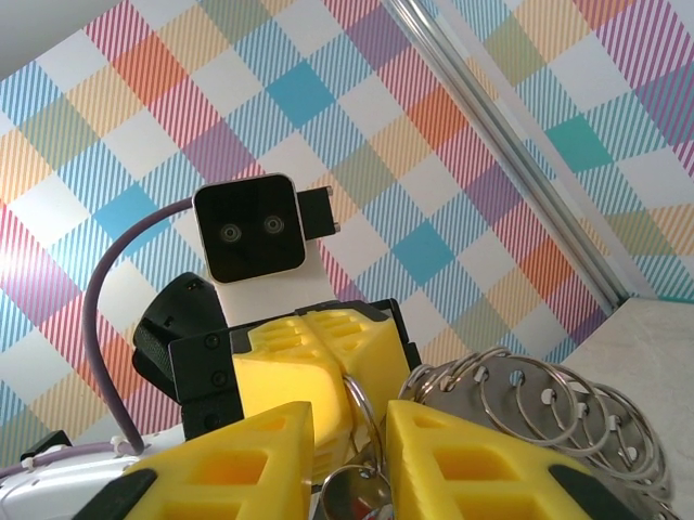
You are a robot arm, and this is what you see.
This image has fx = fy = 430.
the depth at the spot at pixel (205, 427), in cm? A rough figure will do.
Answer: It's about 17 centimetres away.
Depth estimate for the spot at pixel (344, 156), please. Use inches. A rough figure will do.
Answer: Depth: 29 inches.
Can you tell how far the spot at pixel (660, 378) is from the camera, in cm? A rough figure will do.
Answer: Its depth is about 57 centimetres.
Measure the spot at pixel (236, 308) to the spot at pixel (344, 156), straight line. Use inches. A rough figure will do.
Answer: The distance is about 24 inches.
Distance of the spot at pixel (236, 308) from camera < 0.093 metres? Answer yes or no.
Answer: No
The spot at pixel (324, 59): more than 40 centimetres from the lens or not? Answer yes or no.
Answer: Yes
